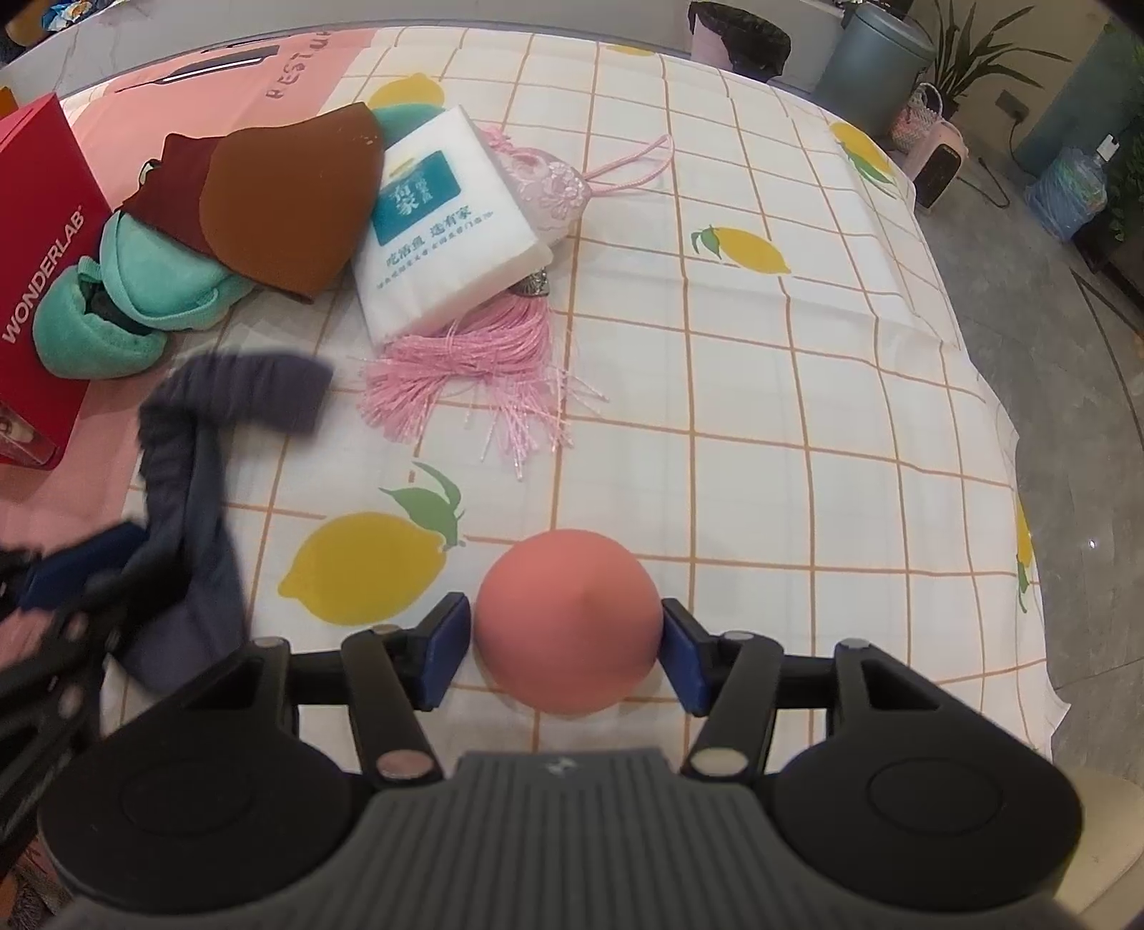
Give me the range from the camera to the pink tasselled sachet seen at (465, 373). roughly 19.0 centimetres
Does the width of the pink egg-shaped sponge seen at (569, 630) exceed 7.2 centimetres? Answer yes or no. no
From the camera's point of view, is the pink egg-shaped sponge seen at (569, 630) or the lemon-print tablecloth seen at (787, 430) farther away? the lemon-print tablecloth
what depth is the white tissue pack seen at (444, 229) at roughly 17.5 centimetres
